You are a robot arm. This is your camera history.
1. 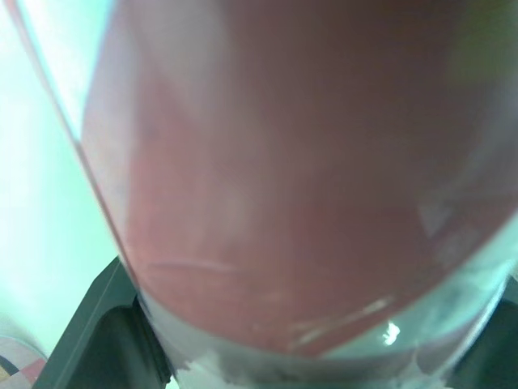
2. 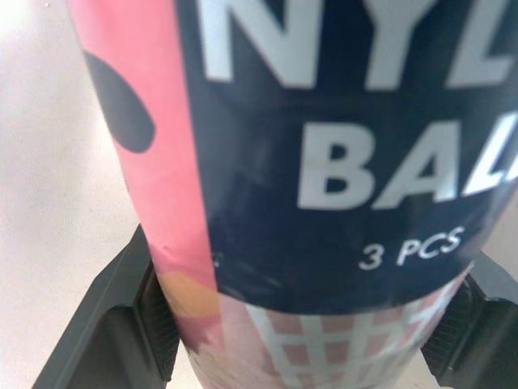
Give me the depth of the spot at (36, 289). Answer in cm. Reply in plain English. The depth is 10.6 centimeters.
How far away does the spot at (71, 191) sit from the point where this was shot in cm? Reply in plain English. I'd estimate 11.2 centimeters.
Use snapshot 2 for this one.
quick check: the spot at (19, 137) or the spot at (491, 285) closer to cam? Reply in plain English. The spot at (491, 285) is the nearer one.
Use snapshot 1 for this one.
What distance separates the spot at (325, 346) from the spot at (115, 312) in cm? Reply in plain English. Estimated: 4.3 centimeters.
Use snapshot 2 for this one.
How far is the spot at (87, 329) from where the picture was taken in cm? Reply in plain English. 5.5 centimeters or so.
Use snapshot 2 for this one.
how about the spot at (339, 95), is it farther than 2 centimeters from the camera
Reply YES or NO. YES.
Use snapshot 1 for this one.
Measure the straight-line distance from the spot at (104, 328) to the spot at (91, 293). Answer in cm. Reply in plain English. About 0.8 centimeters.
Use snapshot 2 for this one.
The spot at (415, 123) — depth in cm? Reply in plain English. Roughly 3.9 centimeters from the viewpoint.
